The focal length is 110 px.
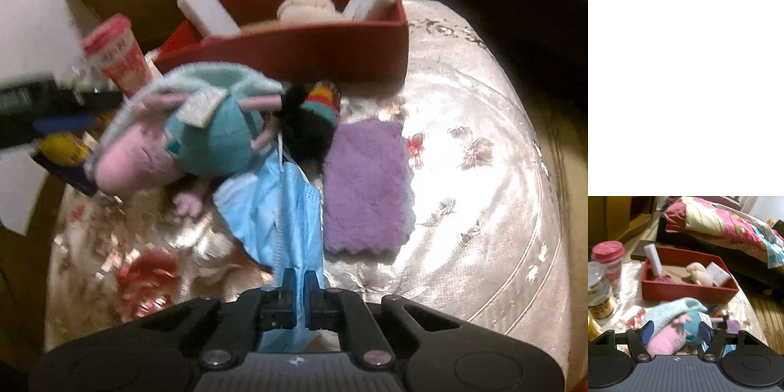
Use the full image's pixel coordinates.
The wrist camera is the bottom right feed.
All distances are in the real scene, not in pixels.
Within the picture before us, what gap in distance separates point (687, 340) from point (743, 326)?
0.23 metres

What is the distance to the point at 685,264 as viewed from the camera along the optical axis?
0.44 meters

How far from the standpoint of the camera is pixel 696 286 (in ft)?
0.92

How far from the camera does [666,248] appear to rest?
374 mm

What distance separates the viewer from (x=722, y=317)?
25.8 centimetres

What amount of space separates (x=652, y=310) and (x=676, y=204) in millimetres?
626

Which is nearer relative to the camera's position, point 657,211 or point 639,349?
point 639,349

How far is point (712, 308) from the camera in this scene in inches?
12.31

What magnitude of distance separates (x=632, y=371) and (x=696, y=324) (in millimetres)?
177

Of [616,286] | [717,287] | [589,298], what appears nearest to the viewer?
[589,298]

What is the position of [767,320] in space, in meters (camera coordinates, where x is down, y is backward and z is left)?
(0.224, -0.790, -0.723)

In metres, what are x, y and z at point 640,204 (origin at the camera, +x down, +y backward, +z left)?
(-1.161, -1.021, 0.552)

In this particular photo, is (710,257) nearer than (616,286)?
No

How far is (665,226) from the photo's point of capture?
1.538 ft

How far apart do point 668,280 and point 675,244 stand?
0.32m

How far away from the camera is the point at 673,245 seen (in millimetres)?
538

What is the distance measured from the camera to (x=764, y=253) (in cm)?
56.8

